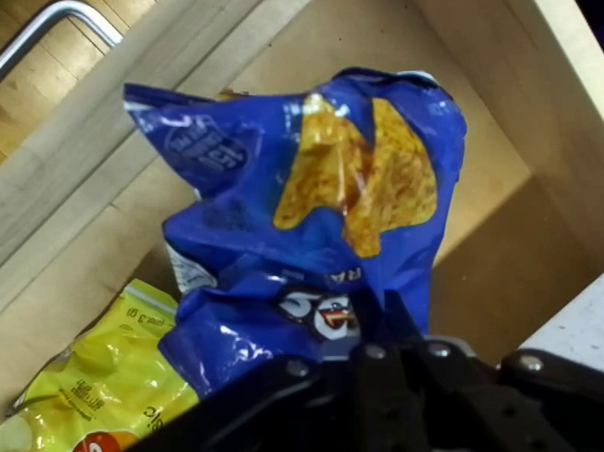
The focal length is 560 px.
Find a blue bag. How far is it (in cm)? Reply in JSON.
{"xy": [254, 204], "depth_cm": 13.6}
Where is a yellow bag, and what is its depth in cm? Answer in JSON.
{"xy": [107, 397], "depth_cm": 28.2}
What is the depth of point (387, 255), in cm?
14.8
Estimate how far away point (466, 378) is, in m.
0.12
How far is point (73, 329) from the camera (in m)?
0.31
